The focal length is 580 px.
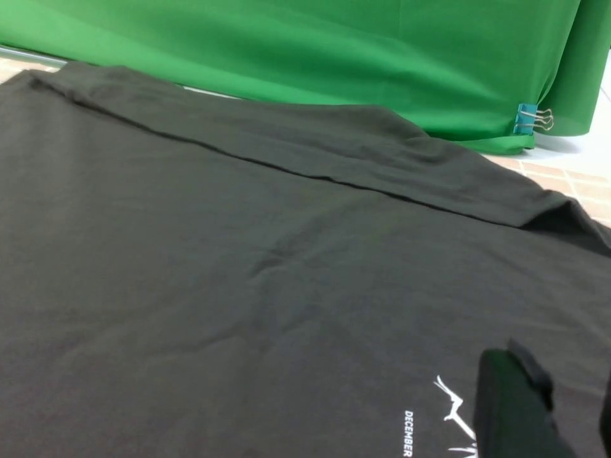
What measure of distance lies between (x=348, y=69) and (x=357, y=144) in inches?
3.63

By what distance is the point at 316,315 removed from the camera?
36.4 cm

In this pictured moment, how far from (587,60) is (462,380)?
1.452 ft

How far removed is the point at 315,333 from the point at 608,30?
48.4 cm

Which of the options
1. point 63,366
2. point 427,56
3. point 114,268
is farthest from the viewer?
point 427,56

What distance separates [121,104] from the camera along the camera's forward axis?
1.927 ft

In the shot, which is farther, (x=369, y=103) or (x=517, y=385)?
(x=369, y=103)

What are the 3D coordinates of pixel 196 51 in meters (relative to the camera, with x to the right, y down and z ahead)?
(-0.118, -0.193, 0.645)

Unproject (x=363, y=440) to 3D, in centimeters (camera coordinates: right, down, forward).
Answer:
(2.9, 10.6, 28.6)

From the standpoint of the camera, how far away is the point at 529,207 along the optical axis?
0.524 metres

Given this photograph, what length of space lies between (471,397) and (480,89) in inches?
15.46

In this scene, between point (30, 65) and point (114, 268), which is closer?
point (114, 268)

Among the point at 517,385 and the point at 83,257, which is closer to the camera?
the point at 517,385

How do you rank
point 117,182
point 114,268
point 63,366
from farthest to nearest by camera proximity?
point 117,182
point 114,268
point 63,366

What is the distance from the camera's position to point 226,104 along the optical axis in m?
0.627

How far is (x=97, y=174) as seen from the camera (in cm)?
47.0

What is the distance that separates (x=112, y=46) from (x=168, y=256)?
34.8 centimetres

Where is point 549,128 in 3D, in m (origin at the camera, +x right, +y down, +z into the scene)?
(0.281, -0.116, 0.650)

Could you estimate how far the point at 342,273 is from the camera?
40.3 centimetres

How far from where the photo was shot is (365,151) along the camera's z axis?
1.907ft

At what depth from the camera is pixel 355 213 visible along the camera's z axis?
1.563ft

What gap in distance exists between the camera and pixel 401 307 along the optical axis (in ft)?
1.249

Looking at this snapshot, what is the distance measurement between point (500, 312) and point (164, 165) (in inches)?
11.66
